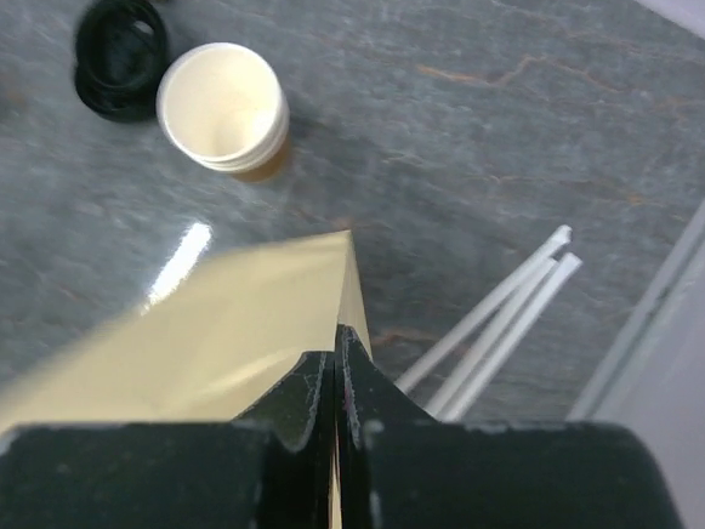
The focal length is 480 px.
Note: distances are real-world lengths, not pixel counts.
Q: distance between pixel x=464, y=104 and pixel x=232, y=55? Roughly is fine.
roughly 224 mm
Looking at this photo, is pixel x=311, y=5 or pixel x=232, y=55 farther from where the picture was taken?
pixel x=311, y=5
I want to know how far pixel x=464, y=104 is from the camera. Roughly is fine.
roughly 457 mm
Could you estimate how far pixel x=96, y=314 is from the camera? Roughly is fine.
roughly 450 mm
